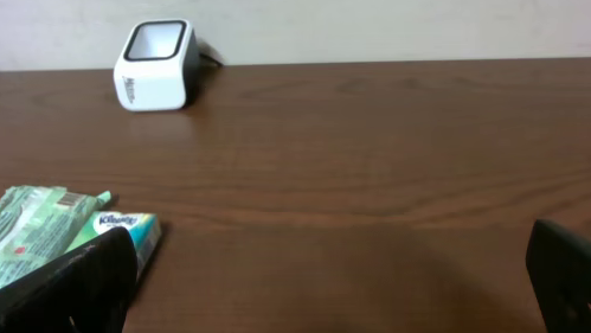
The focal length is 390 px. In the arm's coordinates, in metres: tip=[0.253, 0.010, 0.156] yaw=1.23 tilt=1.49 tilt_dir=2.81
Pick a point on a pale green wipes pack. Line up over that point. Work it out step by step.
Pale green wipes pack: at (21, 236)
Spot straight below the gripper: below the image
Error right in the image ≈ -0.229 m
Error up in the image ≈ 0.134 m
Image right, in the arm's axes = (cos(yaw), sin(yaw)) = (cos(1.23), sin(1.23)) = (0.334, 0.942)
Image up, in the arm's axes = (-sin(yaw), cos(yaw)) = (-0.942, 0.334)
Move = error right × image right + error up × image up = -0.229 × (0.334, 0.942) + 0.134 × (-0.942, 0.334) = (-0.203, -0.171) m
Target = tip + move = (0.253, 0.010) + (-0.203, -0.171) = (0.050, -0.161) m
Length of the move = √((-0.203)² + (-0.171)²) = 0.265 m
Lined up already (within 0.02 m)? 0.265 ≥ 0.02, so no
